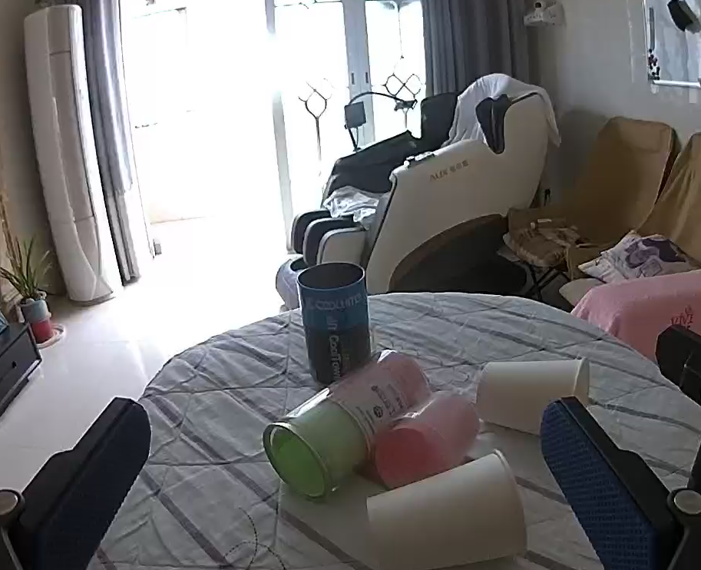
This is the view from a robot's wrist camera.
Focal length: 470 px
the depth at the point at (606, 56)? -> That's 72.6 in.
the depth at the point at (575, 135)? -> That's 90.6 in.
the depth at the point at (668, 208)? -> That's 56.9 in.
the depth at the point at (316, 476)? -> That's 12.4 in.
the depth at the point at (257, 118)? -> That's 119.1 in.
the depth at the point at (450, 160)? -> That's 72.4 in.
